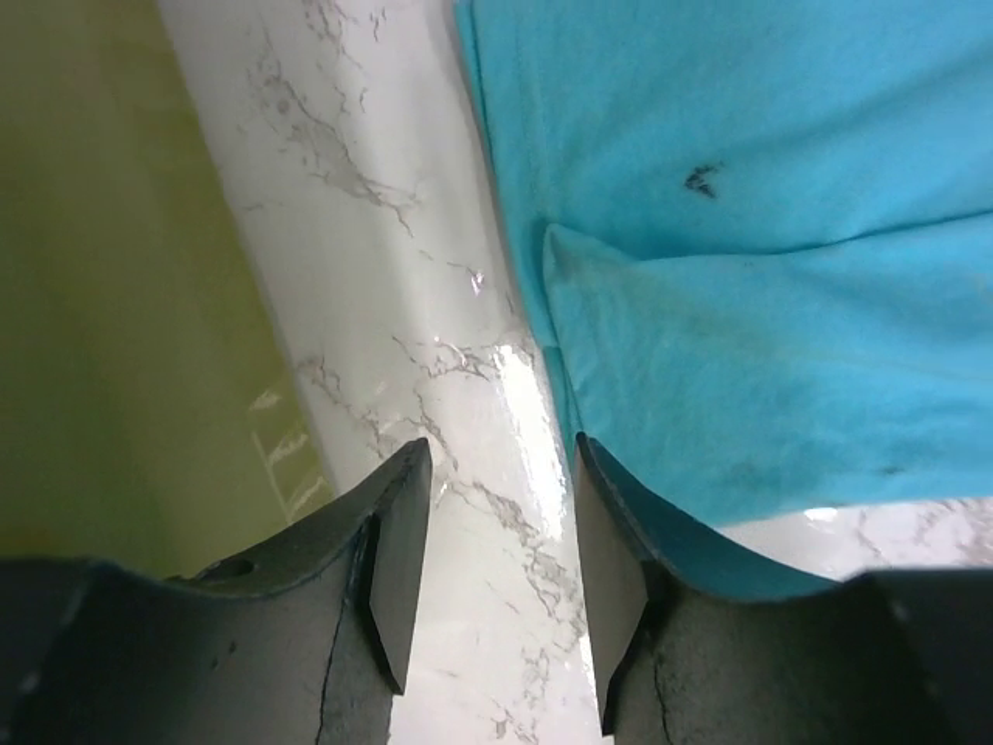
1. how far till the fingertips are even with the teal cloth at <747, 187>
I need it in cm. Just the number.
9.4
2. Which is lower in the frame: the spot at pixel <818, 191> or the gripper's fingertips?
the gripper's fingertips
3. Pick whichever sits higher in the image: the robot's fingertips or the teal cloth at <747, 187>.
the teal cloth at <747, 187>
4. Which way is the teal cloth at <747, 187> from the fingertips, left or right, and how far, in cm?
right by 8.1
